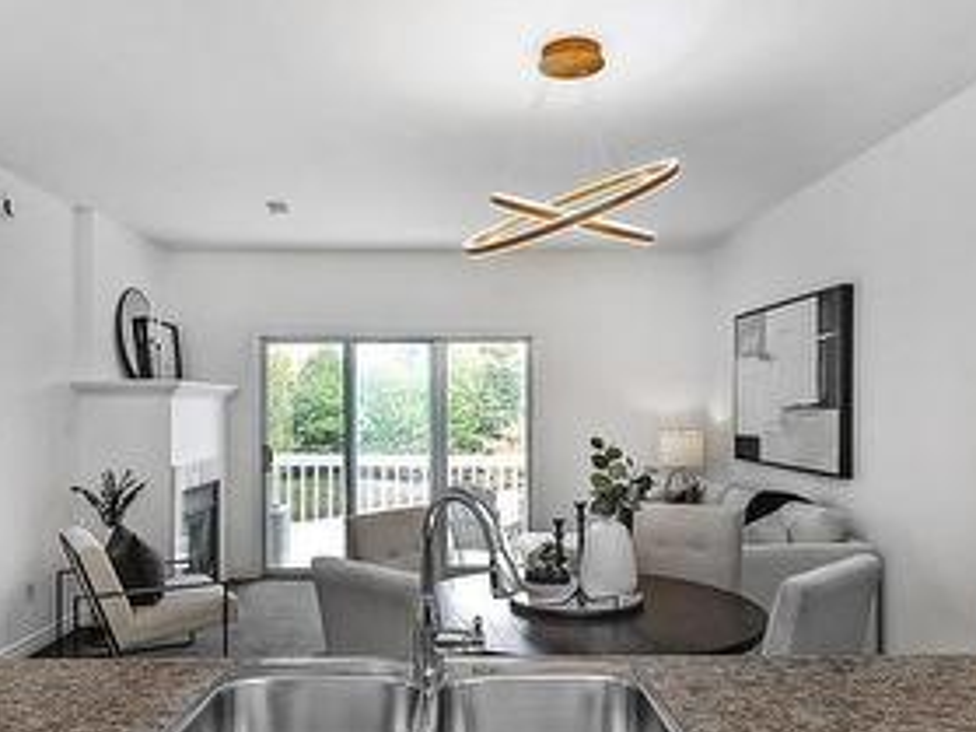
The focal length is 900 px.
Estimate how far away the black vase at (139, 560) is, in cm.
430.1
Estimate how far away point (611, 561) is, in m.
2.670
